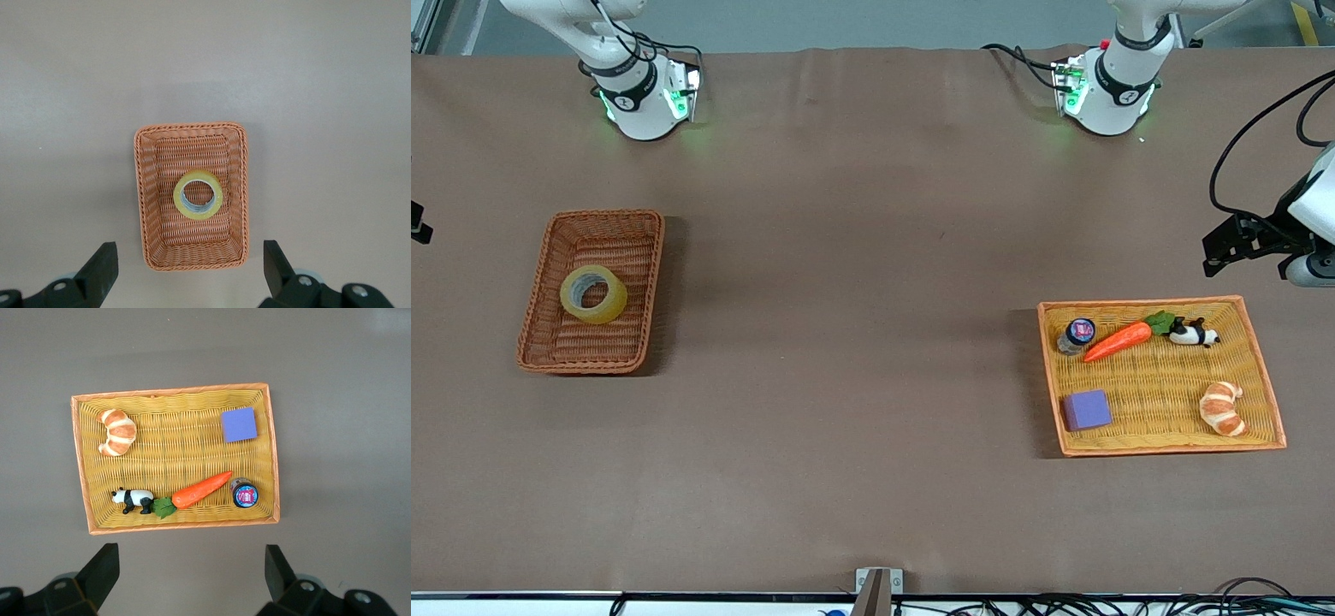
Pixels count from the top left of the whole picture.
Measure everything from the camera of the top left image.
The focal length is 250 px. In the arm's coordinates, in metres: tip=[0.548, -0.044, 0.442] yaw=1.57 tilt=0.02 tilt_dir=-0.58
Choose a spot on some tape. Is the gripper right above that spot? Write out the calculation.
Tape: at (198, 215)
Spot straight below the gripper: (202, 155)
Offset right in the picture ≈ -0.013 m
Offset up in the picture ≈ -0.133 m
Picture right, in the arm's axes = (cos(yaw), sin(yaw)) = (cos(1.57), sin(1.57)) = (0.001, 1.000)
Picture up, in the arm's axes = (-sin(yaw), cos(yaw)) = (-1.000, 0.001)
Move = offset right × picture right + offset up × picture up = -0.013 × (0.001, 1.000) + (-0.133) × (-1.000, 0.001) = (0.133, -0.013) m
Target = tip + move = (0.548, -0.044) + (0.133, -0.013) = (0.681, -0.057) m
Distance to move = √(0.133² + (-0.013)²) = 0.134 m
Lined up (within 0.02 m)? 0.134 ≥ 0.02, so no
